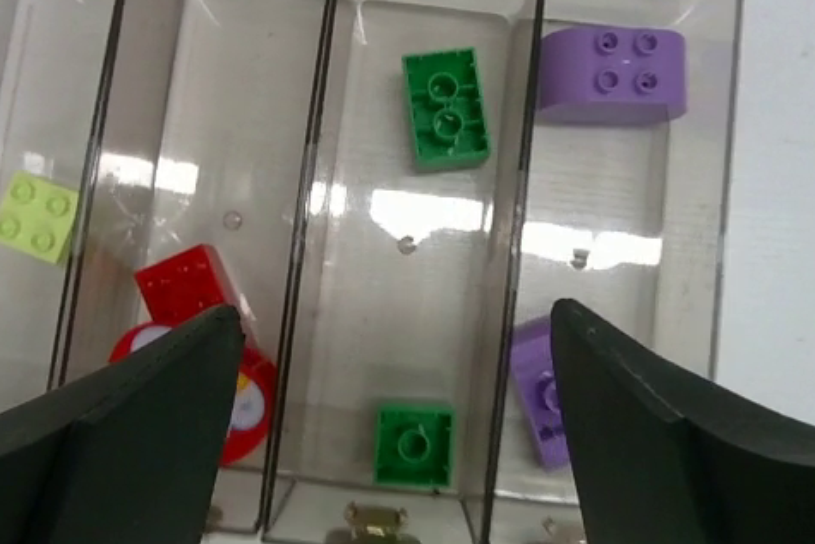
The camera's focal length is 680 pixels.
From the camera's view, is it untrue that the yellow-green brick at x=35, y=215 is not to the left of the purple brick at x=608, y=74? Yes.
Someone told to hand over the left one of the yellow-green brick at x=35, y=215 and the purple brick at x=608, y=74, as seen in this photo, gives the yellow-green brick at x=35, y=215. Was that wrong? No.
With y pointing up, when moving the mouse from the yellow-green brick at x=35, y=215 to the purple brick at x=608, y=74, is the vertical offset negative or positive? Positive.
